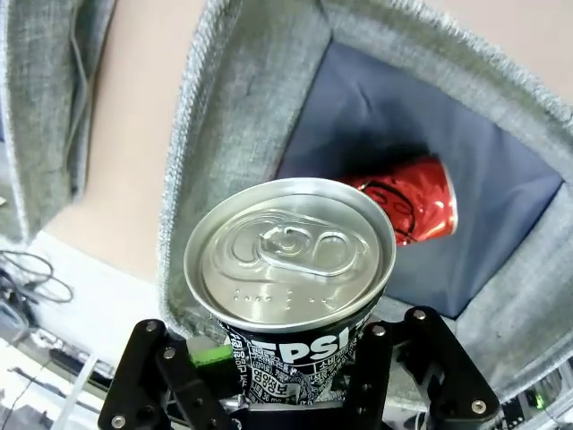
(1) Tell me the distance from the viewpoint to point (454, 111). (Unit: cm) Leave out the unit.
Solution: 17.4
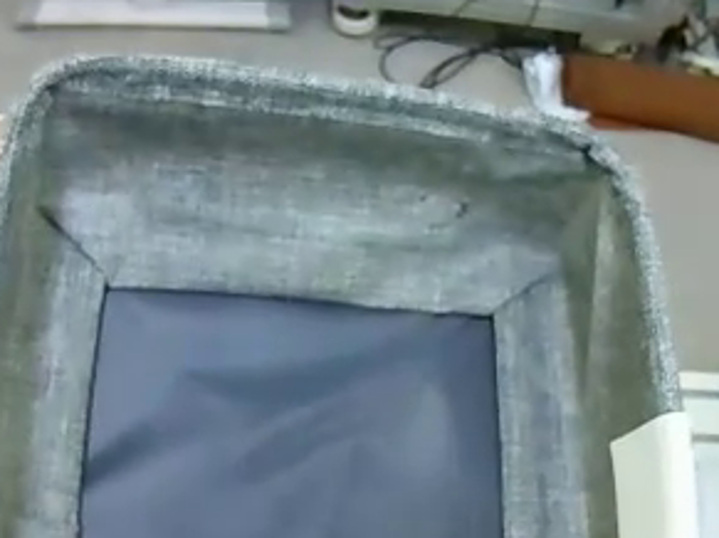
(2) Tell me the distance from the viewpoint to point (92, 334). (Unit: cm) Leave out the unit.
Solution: 35.5
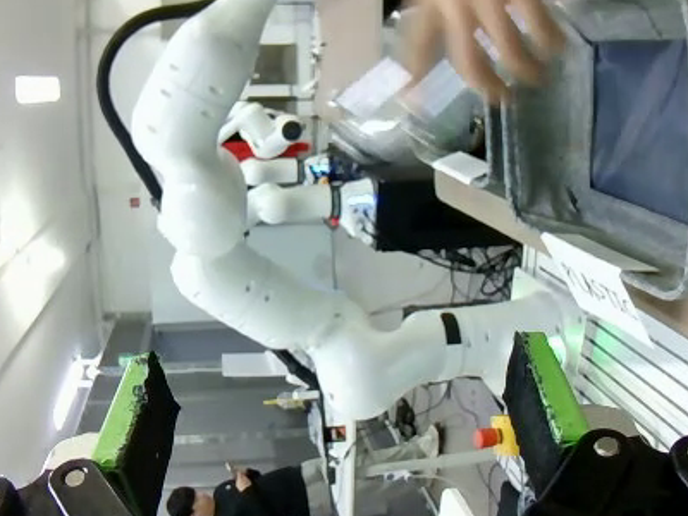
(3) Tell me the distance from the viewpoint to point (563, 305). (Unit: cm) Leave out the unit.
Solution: 93.0
